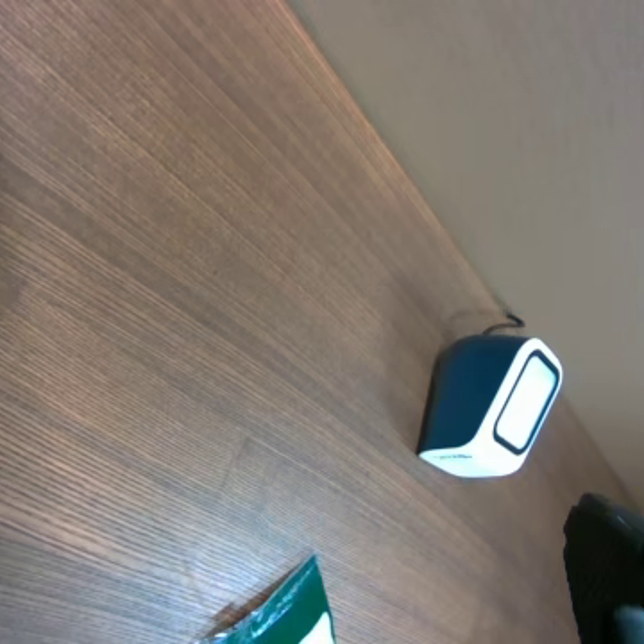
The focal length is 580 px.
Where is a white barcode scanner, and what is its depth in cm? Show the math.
Pixel: (496, 378)
Opposite edges: (430, 393), (544, 417)
Span in the image = √((544 - 430)² + (417 - 393)²) = 116 px
True span ≈ 9.9 cm
Distance = focal length × true span / span in the image = 580 × 9.9 / 116 = 49.5 cm
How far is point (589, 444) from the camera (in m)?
0.808
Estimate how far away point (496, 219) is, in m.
0.528
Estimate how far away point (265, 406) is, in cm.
37.9
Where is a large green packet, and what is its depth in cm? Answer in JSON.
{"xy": [278, 616], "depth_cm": 37.2}
